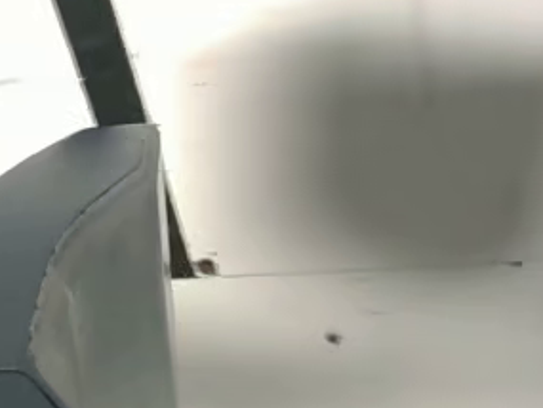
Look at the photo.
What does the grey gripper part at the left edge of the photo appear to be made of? It appears to be made of smooth plastic, although the material cannot be confirmed from the photo alone.
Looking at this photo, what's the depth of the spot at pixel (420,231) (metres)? 0.271 m
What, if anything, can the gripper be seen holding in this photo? No object can be seen held by the gripper in this photo.
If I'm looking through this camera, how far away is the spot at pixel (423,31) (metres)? 0.231 m
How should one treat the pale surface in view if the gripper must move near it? Approach slowly and avoid scraping it.
